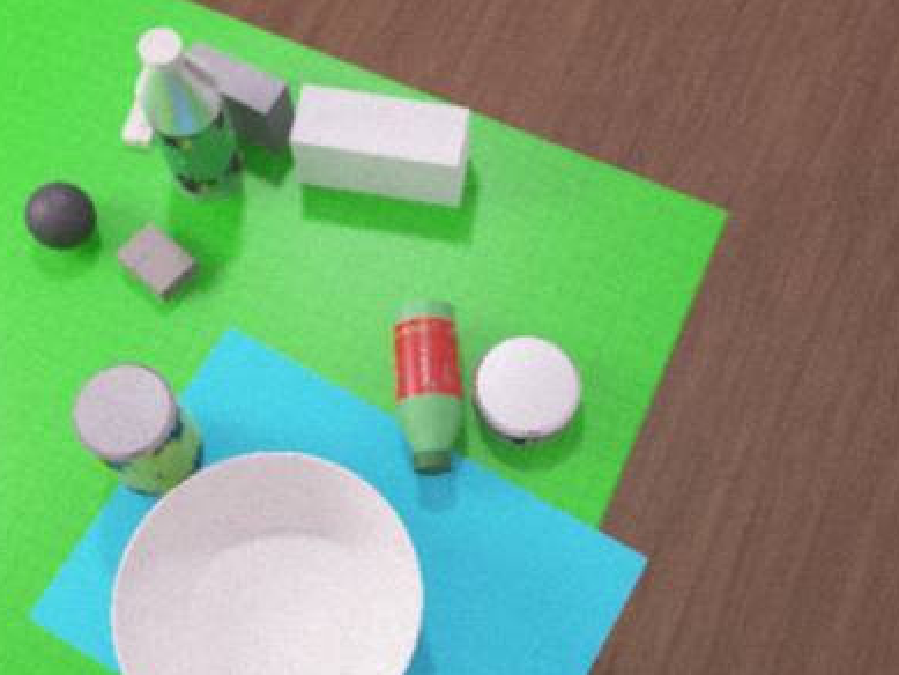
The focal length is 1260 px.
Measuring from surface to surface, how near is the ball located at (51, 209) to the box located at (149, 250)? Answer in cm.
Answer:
2.8
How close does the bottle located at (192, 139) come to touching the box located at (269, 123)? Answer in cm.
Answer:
1.0
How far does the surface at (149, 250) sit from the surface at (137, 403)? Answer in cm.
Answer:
18.5
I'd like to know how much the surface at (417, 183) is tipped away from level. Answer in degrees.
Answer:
90
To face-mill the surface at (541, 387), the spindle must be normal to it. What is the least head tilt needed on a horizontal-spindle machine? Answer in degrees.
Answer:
90
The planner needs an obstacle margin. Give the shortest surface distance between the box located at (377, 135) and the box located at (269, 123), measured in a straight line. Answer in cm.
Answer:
1.4
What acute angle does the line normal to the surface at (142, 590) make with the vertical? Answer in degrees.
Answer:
63
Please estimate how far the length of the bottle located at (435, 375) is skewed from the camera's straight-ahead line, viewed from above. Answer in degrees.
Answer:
2
